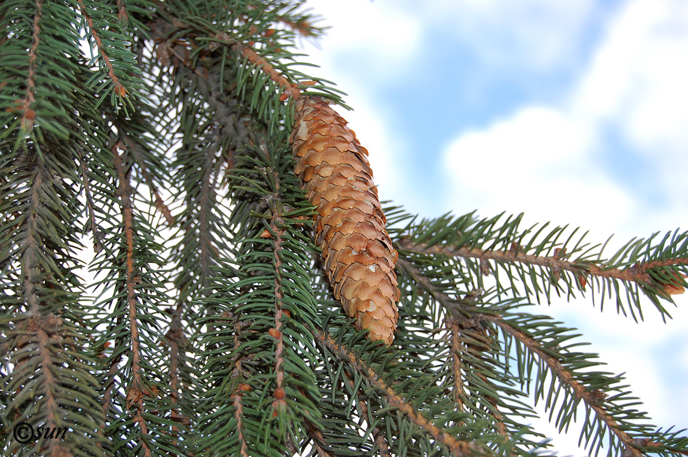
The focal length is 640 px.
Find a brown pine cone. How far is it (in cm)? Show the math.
Location: (347, 216)
Endpoints: (309, 97), (388, 342)
Size in the image = sqrt((388 - 309)^2 + (342 - 97)^2) = 257 px
Actual size ≈ 12.0 cm
Depth = focal length * actual size / size in the image = 640 * 12.0 / 257 = 29.9 cm
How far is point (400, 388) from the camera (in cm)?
26.7
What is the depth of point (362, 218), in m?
0.294
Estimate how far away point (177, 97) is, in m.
0.393
